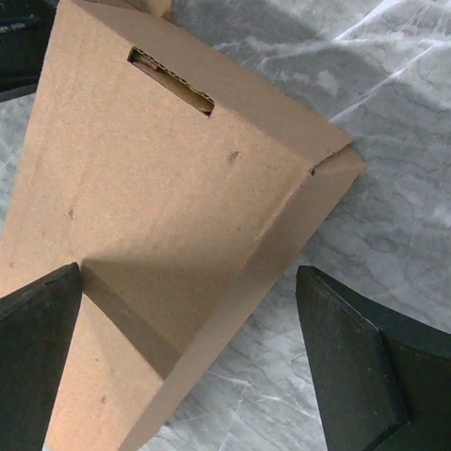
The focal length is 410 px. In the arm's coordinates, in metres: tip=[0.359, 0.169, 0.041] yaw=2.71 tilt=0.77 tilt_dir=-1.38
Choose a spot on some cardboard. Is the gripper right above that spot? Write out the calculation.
Cardboard: at (185, 177)
Spot straight below the gripper: (189, 274)
Error right in the image: about 0.012 m
Error up in the image: about 0.039 m
Image right, in the arm's axes = (cos(yaw), sin(yaw)) = (cos(2.71), sin(2.71)) = (-0.908, 0.418)
Image up, in the arm's axes = (-sin(yaw), cos(yaw)) = (-0.418, -0.908)
Move = error right * image right + error up * image up = 0.012 * (-0.908, 0.418) + 0.039 * (-0.418, -0.908) = (-0.027, -0.030) m
Target = tip + move = (0.359, 0.169) + (-0.027, -0.030) = (0.332, 0.139) m
Length of the move = sqrt((-0.027)^2 + (-0.030)^2) = 0.040 m
Lined up (within 0.02 m)? 0.040 >= 0.02, so no
